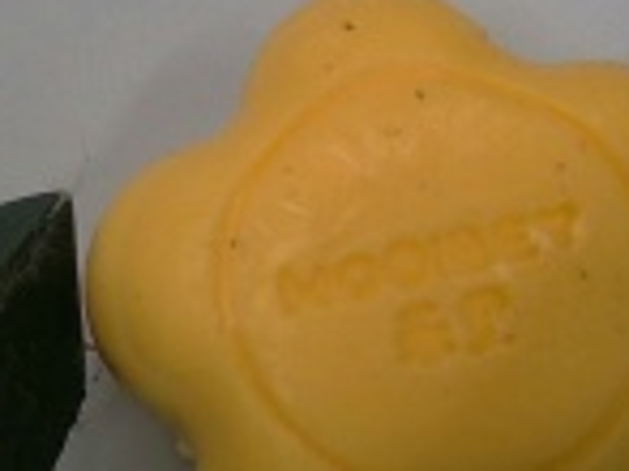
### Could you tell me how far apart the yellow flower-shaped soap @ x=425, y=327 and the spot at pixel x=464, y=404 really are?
0.7 cm

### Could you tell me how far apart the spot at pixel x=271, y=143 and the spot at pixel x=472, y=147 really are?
1.8 cm

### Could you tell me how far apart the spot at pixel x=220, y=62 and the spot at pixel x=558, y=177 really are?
5.8 cm

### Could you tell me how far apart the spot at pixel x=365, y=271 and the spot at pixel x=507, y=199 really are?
1.4 cm

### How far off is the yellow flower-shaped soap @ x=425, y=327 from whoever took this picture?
8.0 cm

